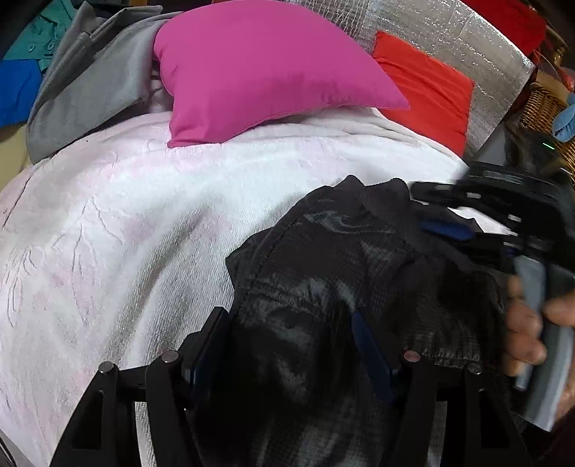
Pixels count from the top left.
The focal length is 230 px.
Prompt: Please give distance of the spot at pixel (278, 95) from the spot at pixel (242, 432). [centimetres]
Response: 32.3 centimetres.

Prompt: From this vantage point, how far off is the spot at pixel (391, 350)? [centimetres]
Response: 7.3 centimetres.

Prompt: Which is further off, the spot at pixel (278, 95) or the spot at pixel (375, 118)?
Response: The spot at pixel (375, 118).

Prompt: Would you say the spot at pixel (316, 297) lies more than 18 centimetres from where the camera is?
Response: No.

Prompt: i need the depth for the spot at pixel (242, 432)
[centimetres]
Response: 7.3 centimetres.

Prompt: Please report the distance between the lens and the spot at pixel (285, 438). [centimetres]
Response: 7.3 centimetres.

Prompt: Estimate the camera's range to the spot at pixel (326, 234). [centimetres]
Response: 15.3 centimetres.

